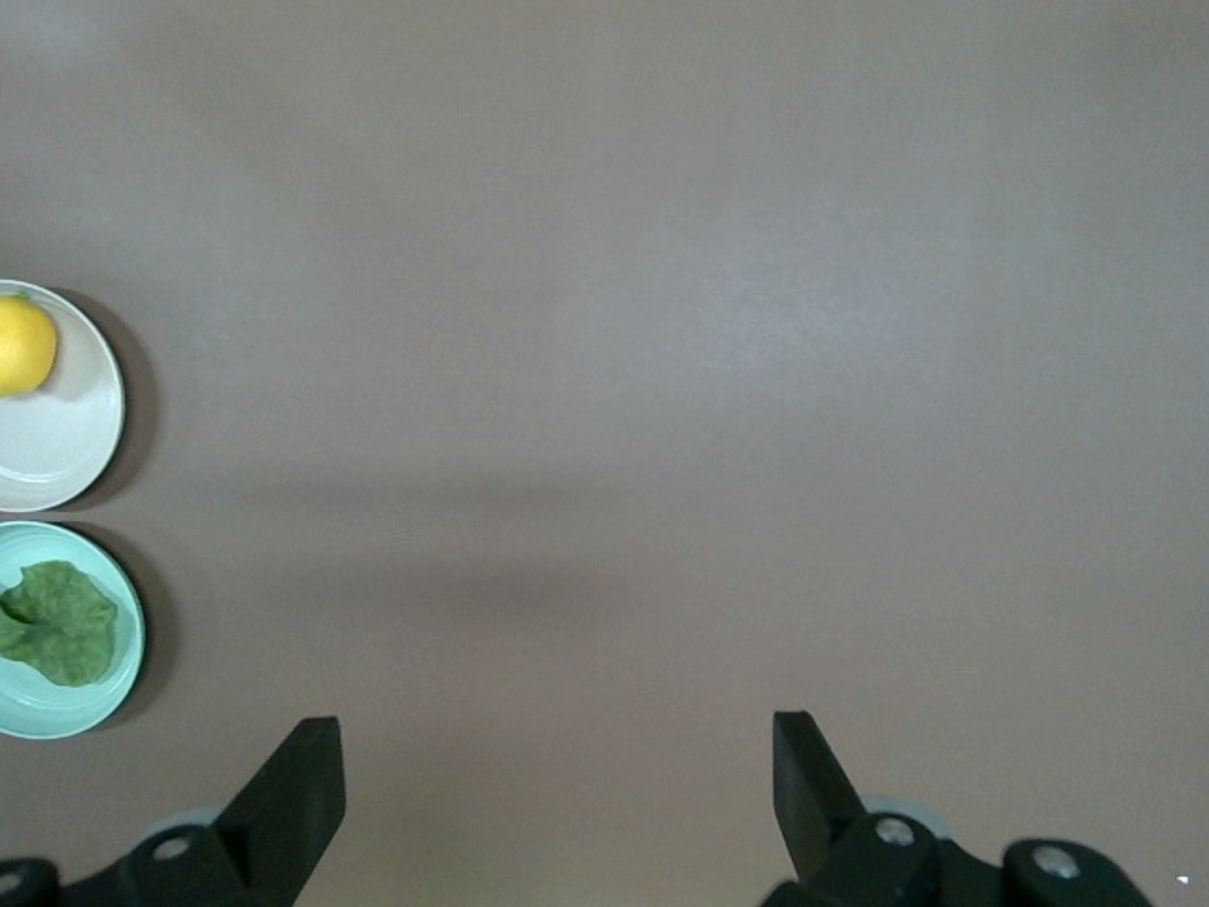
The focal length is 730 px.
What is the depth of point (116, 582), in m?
0.632
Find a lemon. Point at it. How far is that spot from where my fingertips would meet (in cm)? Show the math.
Where the fingertips would meet: at (560, 722), depth ≈ 16.4 cm
Lemon: at (21, 344), depth ≈ 58.9 cm
Forward = object depth - fingertip depth = 58.9 - 16.4 = 42.5 cm
Right of the fingertips ≈ -46.7 cm
Down from the fingertips ≈ -15.1 cm
Total distance = √(forward² + right² + down²) = √(42.5² + (-46.7)² + (-15.1)²) = 64.9 cm
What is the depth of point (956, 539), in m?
0.606
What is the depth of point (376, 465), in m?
0.628
